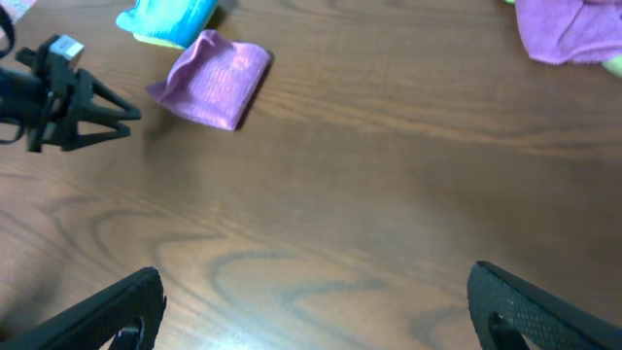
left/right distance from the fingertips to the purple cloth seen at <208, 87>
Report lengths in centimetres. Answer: left: 14.9 centimetres
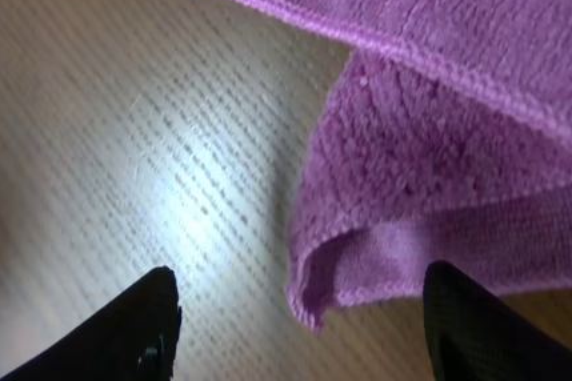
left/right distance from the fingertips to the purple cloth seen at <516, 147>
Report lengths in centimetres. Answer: right: 4.9 centimetres
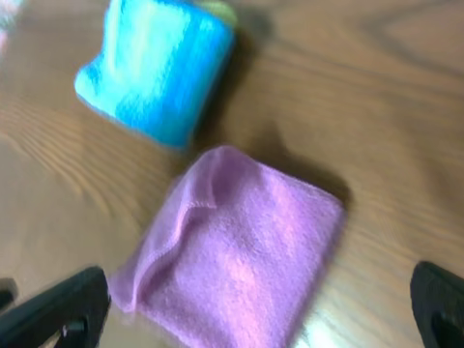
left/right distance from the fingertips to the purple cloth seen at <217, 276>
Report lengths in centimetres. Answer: left: 2.5 centimetres
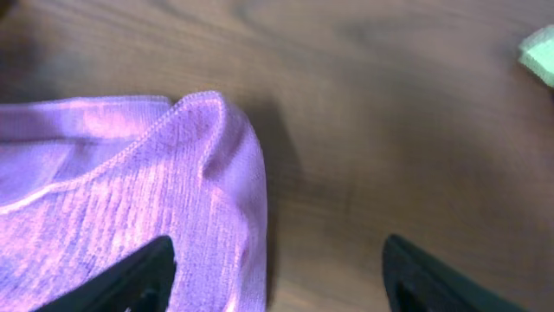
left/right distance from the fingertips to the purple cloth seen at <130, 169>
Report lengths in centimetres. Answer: left: 10.2 centimetres
